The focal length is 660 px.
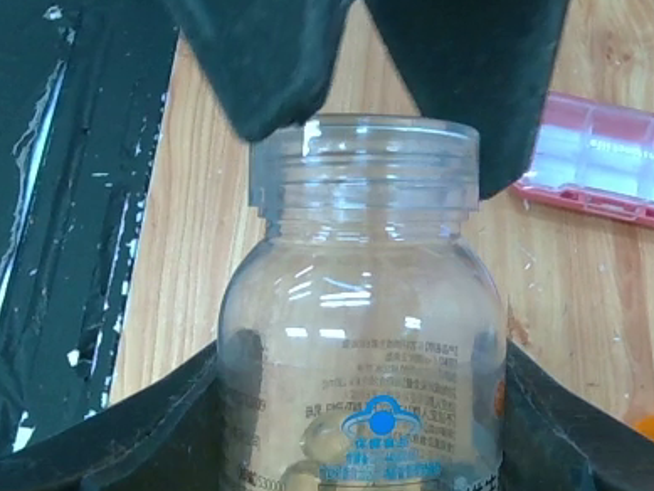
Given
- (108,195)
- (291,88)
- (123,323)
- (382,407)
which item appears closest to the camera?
(291,88)

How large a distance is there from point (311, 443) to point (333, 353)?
0.043ft

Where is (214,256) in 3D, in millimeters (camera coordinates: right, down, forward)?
(-59, 6, 357)

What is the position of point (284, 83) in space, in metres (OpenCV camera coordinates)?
(-0.004, -0.017, 0.071)

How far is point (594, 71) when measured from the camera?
1.281 ft

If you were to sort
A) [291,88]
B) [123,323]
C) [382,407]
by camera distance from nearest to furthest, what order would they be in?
[291,88] < [382,407] < [123,323]

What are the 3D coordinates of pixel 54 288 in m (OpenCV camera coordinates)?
(-0.141, 0.023, 0.356)

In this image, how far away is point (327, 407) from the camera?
94 millimetres

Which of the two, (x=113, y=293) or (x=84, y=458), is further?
(x=113, y=293)

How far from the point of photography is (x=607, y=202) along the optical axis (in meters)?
0.339

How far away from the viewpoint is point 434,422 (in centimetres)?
9.4

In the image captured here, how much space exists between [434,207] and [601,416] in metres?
0.039

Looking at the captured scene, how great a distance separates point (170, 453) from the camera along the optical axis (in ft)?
0.305

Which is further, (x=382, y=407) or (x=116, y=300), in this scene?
(x=116, y=300)

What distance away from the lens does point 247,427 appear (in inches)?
3.99

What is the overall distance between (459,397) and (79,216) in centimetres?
31.9

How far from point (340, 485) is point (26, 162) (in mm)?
348

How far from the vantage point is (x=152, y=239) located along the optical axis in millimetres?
364

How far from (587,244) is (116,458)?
1.028 feet

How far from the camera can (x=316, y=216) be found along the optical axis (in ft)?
0.325

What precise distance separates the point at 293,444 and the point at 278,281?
0.080ft

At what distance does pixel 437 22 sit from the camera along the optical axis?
0.439ft

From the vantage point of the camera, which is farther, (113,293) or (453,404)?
(113,293)
